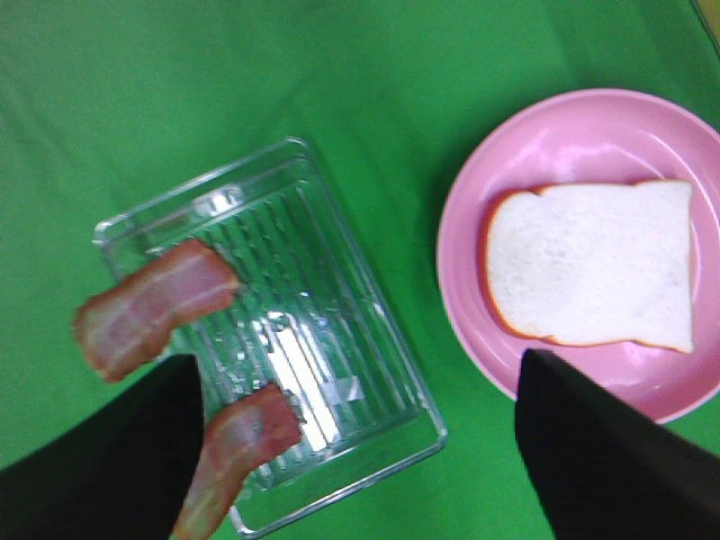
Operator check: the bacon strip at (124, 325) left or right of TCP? left
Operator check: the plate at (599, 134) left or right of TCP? right
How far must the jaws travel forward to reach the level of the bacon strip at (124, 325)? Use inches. 6.4
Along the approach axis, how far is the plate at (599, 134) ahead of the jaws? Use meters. 0.260
